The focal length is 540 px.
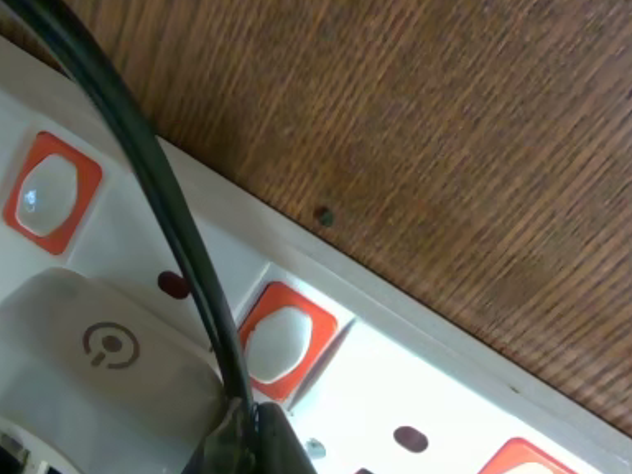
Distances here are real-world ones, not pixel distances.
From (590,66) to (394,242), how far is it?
0.046 meters

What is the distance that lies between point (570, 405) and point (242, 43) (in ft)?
0.326

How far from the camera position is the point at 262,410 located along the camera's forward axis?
0.288 ft

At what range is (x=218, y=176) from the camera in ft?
0.364

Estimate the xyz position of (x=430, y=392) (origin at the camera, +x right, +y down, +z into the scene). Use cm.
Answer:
(2.1, 2.9, 10.4)

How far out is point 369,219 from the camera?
0.367ft

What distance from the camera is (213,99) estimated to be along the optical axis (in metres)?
0.108

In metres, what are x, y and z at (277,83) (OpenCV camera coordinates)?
(-0.008, -0.031, 0.106)

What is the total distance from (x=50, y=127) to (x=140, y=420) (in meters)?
0.057

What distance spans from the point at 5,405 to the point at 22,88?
61 mm

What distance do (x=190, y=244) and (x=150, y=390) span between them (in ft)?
0.089

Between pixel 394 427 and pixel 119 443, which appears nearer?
pixel 119 443

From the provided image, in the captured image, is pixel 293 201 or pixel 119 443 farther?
pixel 293 201

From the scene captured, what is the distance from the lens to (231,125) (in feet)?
0.360

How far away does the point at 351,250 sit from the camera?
11.6 centimetres

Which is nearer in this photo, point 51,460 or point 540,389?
point 51,460

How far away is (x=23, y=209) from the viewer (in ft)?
0.343

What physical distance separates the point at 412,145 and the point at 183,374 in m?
0.061

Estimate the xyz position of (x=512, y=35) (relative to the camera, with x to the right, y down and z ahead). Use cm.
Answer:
(3.2, -3.3, 9.2)

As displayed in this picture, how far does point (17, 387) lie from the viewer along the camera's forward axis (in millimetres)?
84

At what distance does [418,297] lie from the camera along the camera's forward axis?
11.6 cm
